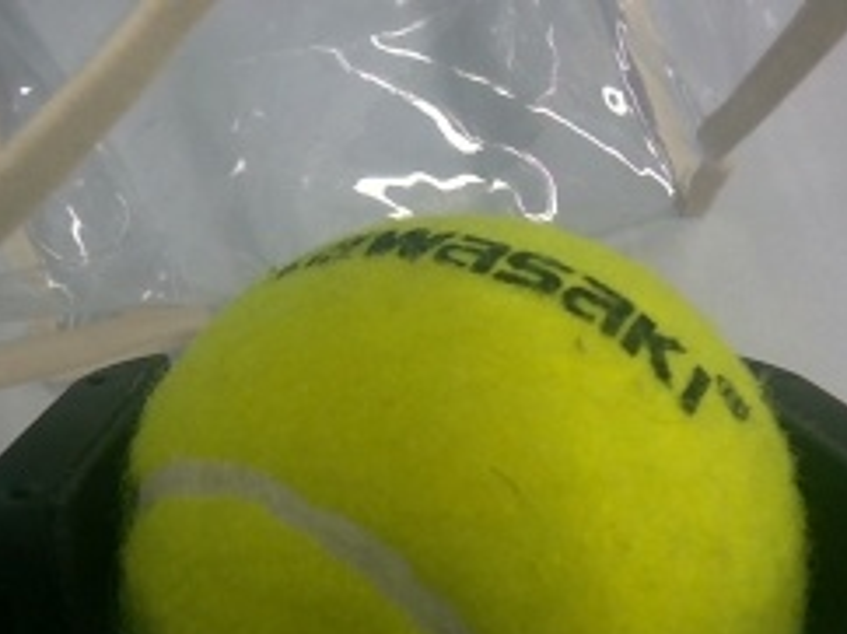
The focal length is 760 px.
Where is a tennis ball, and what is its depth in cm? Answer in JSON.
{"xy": [463, 579], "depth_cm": 6.0}
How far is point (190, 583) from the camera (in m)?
0.069
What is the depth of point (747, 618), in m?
0.066
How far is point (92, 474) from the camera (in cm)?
7.8
